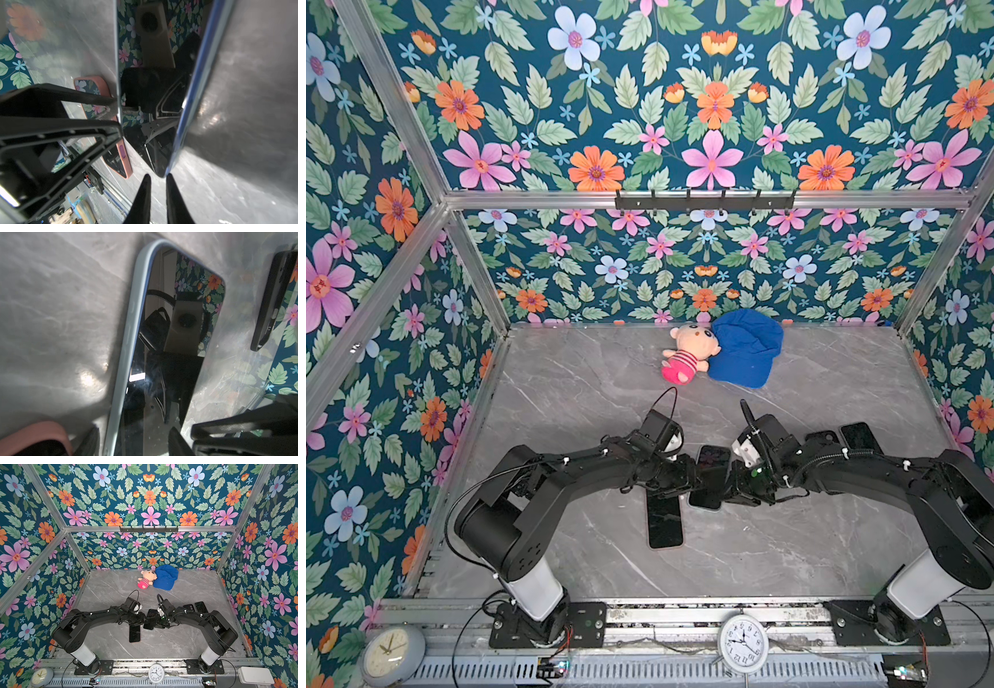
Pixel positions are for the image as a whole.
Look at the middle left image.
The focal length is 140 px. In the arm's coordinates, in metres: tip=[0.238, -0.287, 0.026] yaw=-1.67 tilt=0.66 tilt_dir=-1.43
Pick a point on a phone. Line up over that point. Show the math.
Phone: at (159, 369)
Where the gripper would land: (127, 429)
Offset right in the picture ≈ 0.024 m
Offset up in the picture ≈ 0.038 m
Picture right, in the arm's axes = (cos(yaw), sin(yaw)) = (cos(-1.67), sin(-1.67)) = (-0.099, -0.995)
Picture up, in the arm's axes = (-sin(yaw), cos(yaw)) = (0.995, -0.099)
Move = offset right × picture right + offset up × picture up = 0.024 × (-0.099, -0.995) + 0.038 × (0.995, -0.099) = (0.035, -0.028) m
Goal = tip + move = (0.238, -0.287) + (0.035, -0.028) = (0.273, -0.315) m
Distance to move = √(0.035² + (-0.028)²) = 0.045 m
Lined up before the move (within 0.02 m)? 0.045 ≥ 0.02, so no
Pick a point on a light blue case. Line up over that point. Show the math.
Light blue case: at (127, 337)
Where the gripper would land: (127, 429)
Offset right in the picture ≈ 0.002 m
Offset up in the picture ≈ 0.060 m
Picture right, in the arm's axes = (cos(yaw), sin(yaw)) = (cos(-1.67), sin(-1.67)) = (-0.099, -0.995)
Picture up, in the arm's axes = (-sin(yaw), cos(yaw)) = (0.995, -0.099)
Move = offset right × picture right + offset up × picture up = 0.002 × (-0.099, -0.995) + 0.060 × (0.995, -0.099) = (0.060, -0.008) m
Goal = tip + move = (0.238, -0.287) + (0.060, -0.008) = (0.298, -0.295) m
Distance to move = √(0.060² + (-0.008)²) = 0.061 m
Lined up before the move (within 0.02 m)? 0.061 ≥ 0.02, so no
